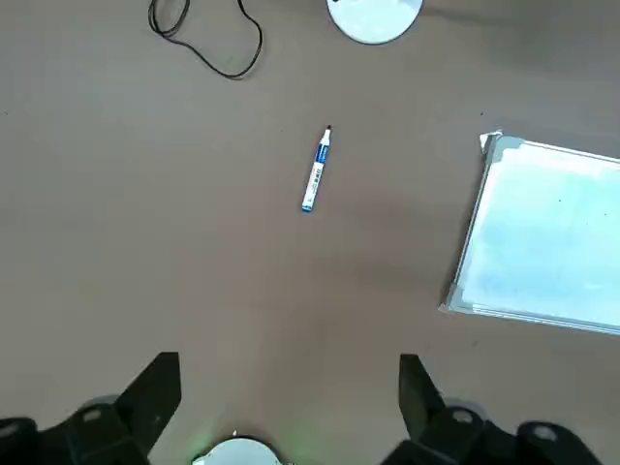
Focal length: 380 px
How far from the camera would you say the surface at 580,182 is, in cm? Leave out the unit.
60.0
camera to the surface at 85,256 distance pls
Answer in cm. Leave out the unit.
60.6
What is the distance between the camera and the surface at 374,321, in cm? Leave out the unit.
65.2
What's the camera's distance to the surface at 93,162, in cm? Leave out the unit.
57.4
What is the distance between the camera and the surface at 294,128, in cm? Leave out the unit.
57.5
